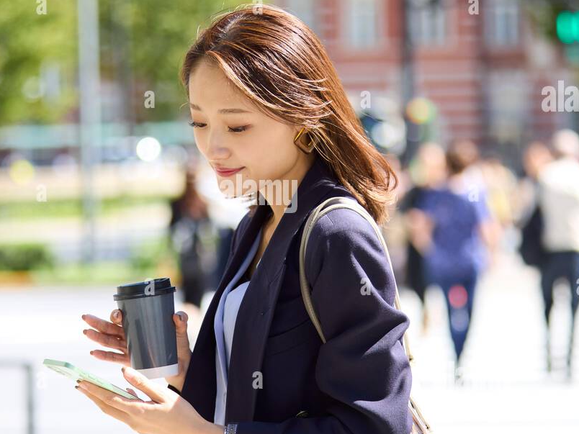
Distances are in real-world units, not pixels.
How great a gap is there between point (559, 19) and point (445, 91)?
1302 inches

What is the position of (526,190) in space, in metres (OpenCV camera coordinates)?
(5.46, -0.61, 25.42)

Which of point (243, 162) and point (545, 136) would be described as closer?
point (243, 162)

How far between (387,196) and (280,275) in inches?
11.6

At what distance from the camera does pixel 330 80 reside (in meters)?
1.98

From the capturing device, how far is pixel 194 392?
203cm

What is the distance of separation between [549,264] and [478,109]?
38543 millimetres

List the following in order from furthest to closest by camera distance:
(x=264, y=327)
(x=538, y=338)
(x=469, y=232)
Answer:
(x=538, y=338)
(x=469, y=232)
(x=264, y=327)

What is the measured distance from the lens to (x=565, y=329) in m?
12.4

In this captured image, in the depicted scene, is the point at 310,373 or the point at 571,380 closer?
the point at 310,373

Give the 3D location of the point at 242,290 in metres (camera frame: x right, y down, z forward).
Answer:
(-0.09, 0.14, 2.04)

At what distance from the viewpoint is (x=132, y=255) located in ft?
67.6

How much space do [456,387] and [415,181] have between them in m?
4.11

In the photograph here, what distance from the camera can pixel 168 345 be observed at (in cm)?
210

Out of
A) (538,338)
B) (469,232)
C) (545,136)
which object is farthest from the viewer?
(545,136)

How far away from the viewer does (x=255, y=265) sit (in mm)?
2106

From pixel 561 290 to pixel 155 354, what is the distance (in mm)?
13851

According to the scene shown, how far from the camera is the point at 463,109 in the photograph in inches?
1839

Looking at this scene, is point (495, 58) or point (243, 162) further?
point (495, 58)

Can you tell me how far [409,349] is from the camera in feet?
6.50

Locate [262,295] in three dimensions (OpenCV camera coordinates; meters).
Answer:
(-0.05, 0.13, 1.87)

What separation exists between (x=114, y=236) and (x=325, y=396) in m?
24.9

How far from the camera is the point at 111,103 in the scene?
51339mm
